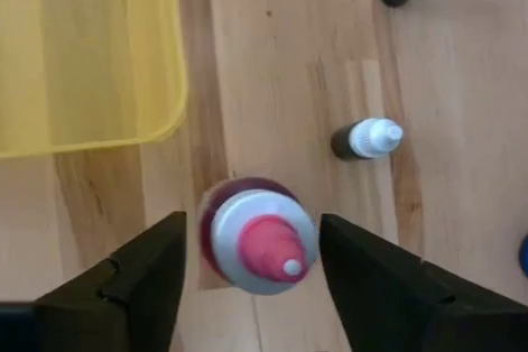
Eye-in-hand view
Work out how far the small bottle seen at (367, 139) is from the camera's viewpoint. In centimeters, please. Somewhere near 15.6 cm.
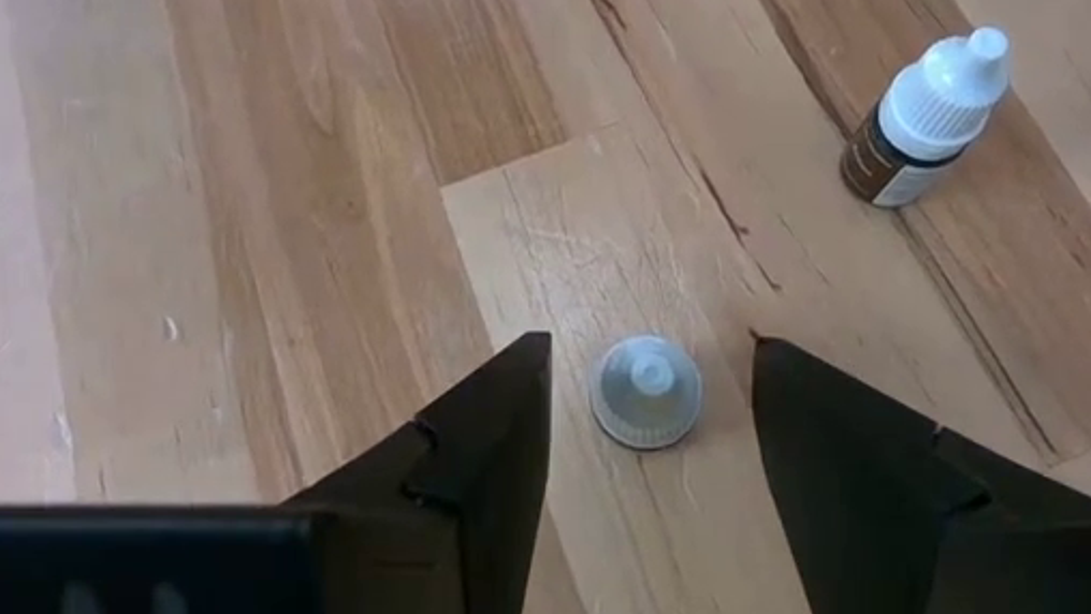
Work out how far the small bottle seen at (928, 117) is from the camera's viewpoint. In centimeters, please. Somewhere near 12.1 cm.
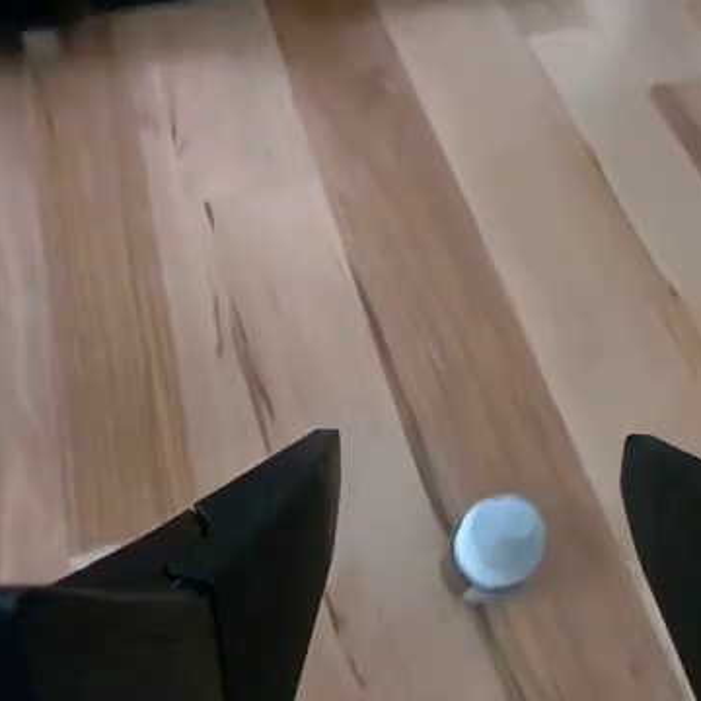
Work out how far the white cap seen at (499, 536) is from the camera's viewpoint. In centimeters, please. Somewhere near 12.0 cm.
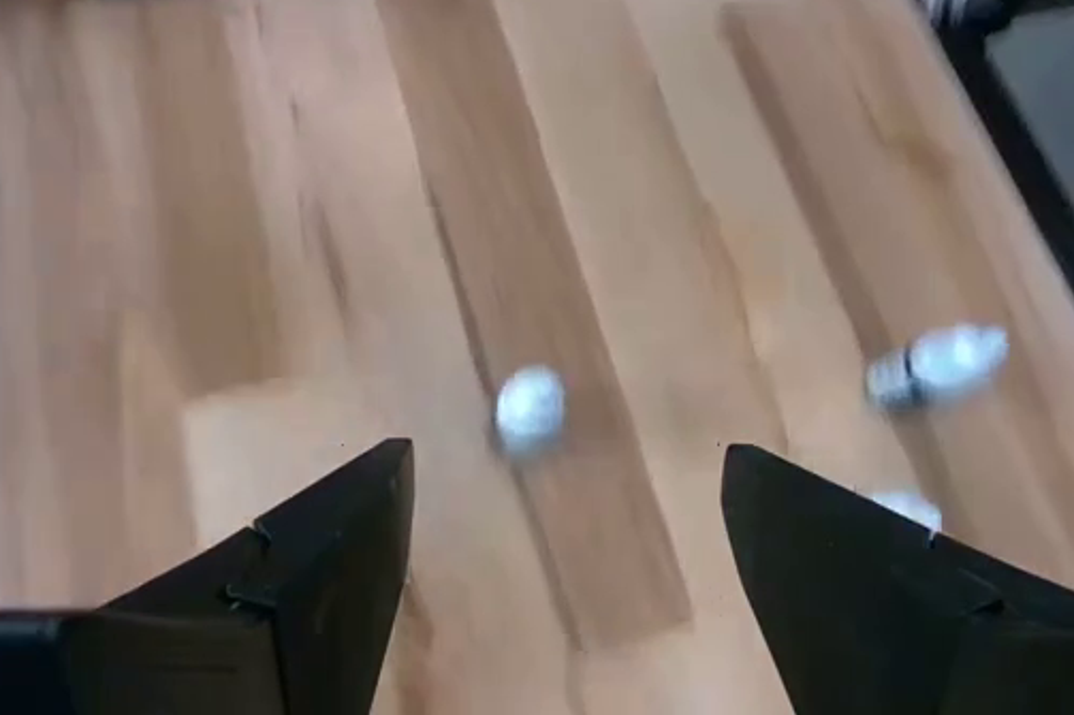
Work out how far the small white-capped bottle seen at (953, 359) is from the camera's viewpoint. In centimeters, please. Somewhere near 19.9 cm.
